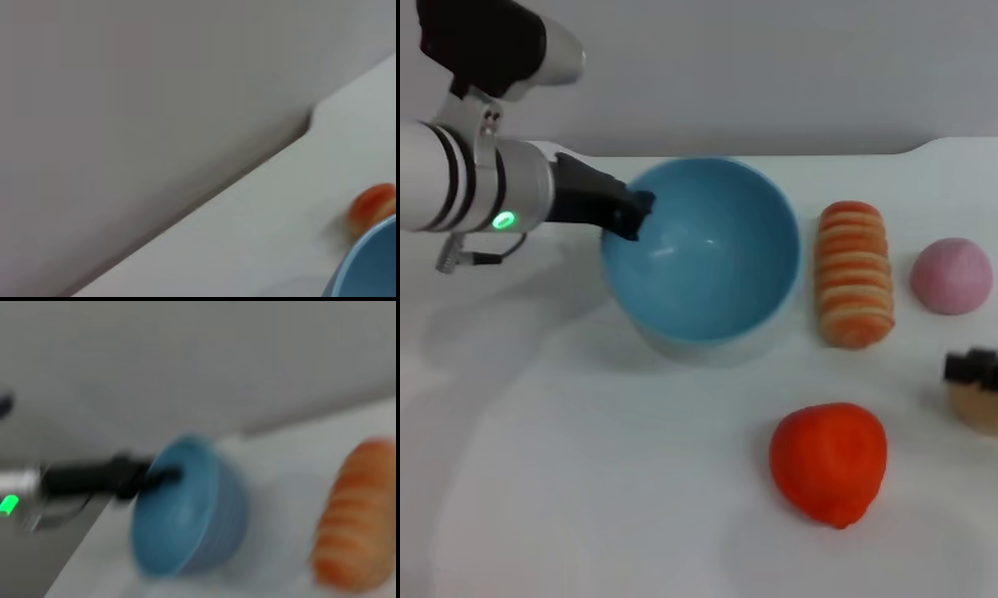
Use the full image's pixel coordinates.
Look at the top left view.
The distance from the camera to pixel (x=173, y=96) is 32.0 cm.
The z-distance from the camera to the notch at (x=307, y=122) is 49.0 cm.
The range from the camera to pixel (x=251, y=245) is 34.3 cm.
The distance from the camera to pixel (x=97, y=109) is 27.8 cm.
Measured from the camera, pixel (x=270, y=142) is 45.6 cm away.
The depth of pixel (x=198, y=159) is 38.4 cm.
